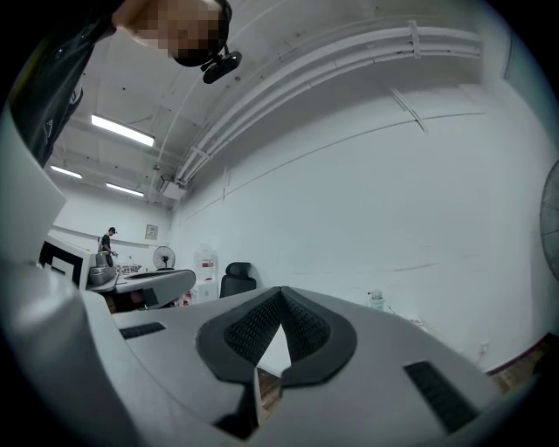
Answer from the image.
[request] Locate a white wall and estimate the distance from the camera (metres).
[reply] x=394, y=201, 0.724 m
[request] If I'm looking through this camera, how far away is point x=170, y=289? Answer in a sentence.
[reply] I'd say 0.110 m.
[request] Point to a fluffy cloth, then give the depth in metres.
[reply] This photo doesn't show any fluffy cloth.
